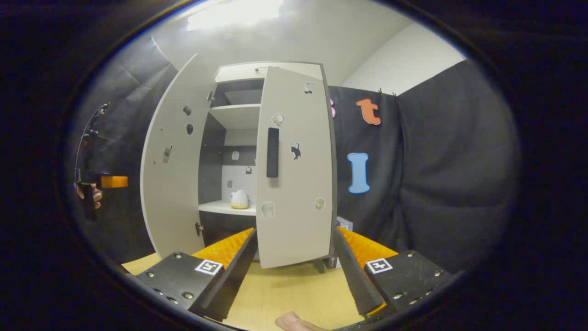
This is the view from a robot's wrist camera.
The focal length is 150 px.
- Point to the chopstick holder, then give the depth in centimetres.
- not in frame
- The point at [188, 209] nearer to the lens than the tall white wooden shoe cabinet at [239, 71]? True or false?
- true
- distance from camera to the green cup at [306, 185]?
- no green cup in this image
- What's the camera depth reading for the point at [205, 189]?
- 53.6 centimeters
